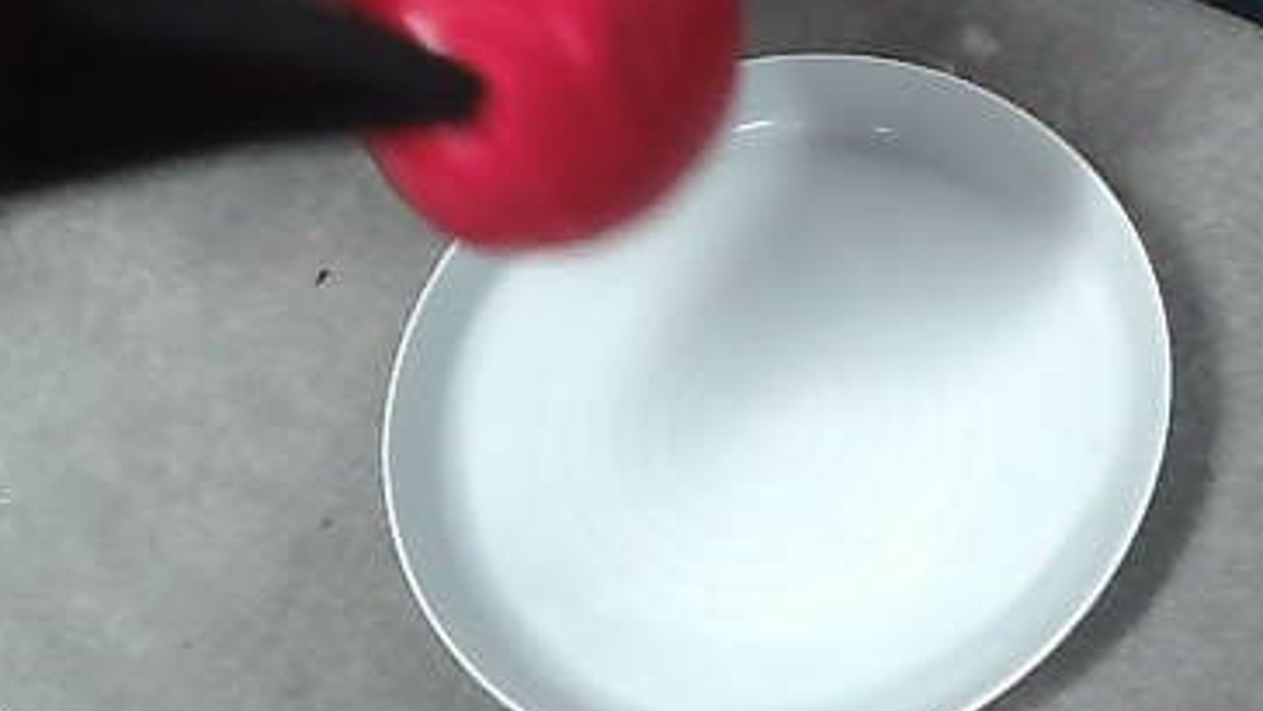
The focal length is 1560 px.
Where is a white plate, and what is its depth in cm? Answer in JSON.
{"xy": [935, 629], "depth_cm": 34.5}
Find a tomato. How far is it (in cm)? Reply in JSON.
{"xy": [553, 5], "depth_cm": 23.2}
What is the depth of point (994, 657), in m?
0.33
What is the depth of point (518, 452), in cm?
40.0
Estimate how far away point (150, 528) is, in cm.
43.9
